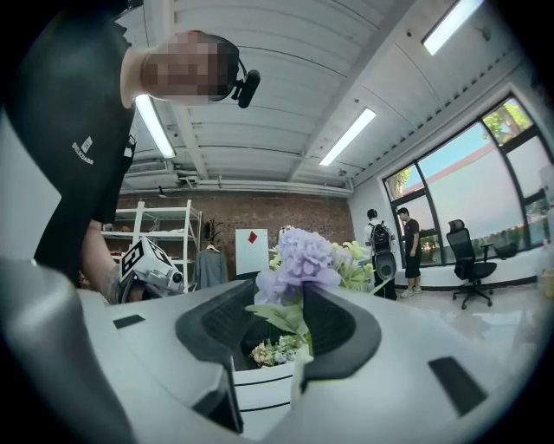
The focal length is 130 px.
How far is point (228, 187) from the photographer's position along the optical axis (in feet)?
8.440

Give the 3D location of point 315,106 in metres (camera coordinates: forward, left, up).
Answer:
(1.394, -0.504, 1.521)

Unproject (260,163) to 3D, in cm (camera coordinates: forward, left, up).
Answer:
(255.4, 34.9, 115.4)

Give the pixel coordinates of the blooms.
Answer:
(303, 257)

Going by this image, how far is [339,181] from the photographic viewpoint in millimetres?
3415

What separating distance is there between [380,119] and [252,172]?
104.09 inches

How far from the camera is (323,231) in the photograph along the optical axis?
3124 millimetres

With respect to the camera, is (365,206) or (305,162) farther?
(365,206)

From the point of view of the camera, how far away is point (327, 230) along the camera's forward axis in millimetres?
3165

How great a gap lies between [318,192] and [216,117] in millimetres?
2682

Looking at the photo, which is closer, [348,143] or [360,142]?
[348,143]

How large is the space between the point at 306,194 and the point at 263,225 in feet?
4.653

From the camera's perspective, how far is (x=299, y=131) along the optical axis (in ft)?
6.014

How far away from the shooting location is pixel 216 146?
1.960 m

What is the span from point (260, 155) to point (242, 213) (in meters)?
1.259

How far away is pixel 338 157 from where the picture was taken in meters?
2.432

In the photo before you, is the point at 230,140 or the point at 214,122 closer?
the point at 214,122

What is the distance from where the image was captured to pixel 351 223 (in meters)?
3.407
